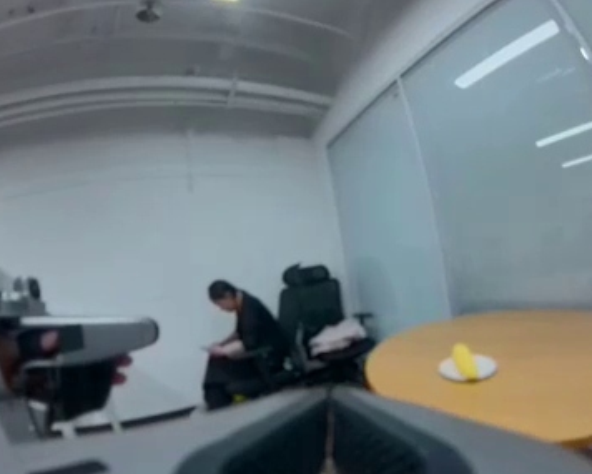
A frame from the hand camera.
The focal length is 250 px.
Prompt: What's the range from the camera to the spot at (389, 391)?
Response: 52 cm

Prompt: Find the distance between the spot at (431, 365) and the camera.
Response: 62 cm

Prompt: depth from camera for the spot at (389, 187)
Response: 181 cm

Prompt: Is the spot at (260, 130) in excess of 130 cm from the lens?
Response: Yes

